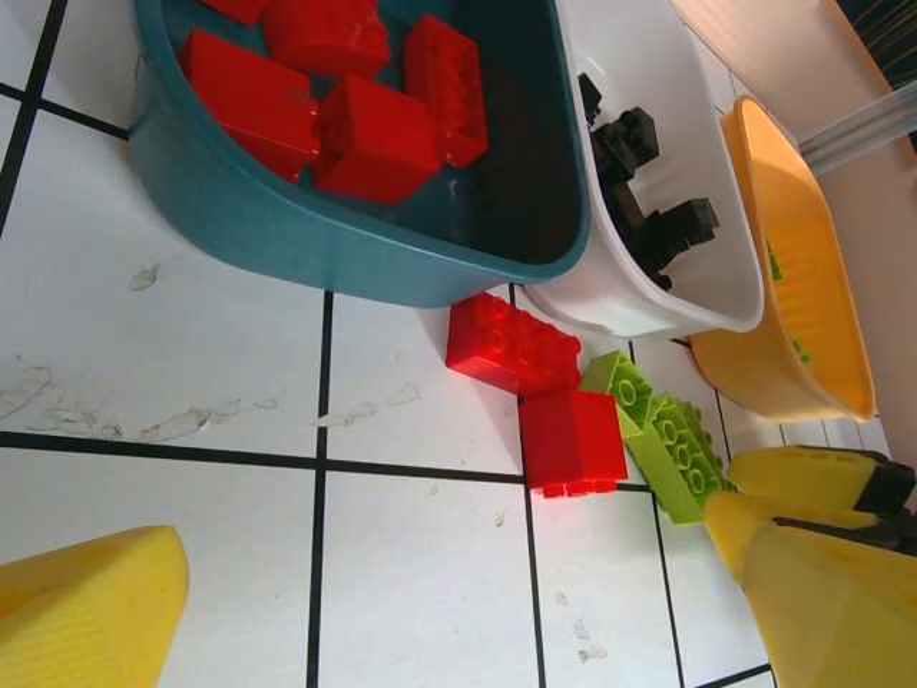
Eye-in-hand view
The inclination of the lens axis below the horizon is 46 deg.
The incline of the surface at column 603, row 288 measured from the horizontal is 78 deg.
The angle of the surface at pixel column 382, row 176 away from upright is 0 deg.
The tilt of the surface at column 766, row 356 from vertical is 14 deg.
